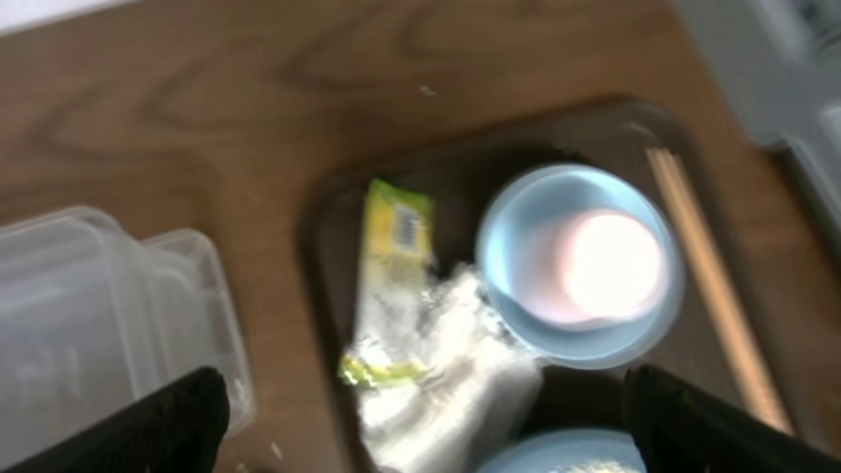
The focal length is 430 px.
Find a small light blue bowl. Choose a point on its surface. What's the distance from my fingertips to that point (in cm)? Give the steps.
Where the fingertips would meet: pixel (419, 388), depth ≈ 9.5 cm
Small light blue bowl: pixel (559, 191), depth ≈ 27.2 cm
Forward = object depth - fingertip depth = 27.2 - 9.5 = 17.7 cm
Right of the fingertips ≈ 8.7 cm
Down from the fingertips ≈ -6.3 cm
Straight-line distance = √(forward² + right² + down²) = √(17.7² + 8.7² + (-6.3)²) = 20.7 cm
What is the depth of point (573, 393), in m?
0.291
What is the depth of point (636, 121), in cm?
32.4
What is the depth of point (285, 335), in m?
0.299
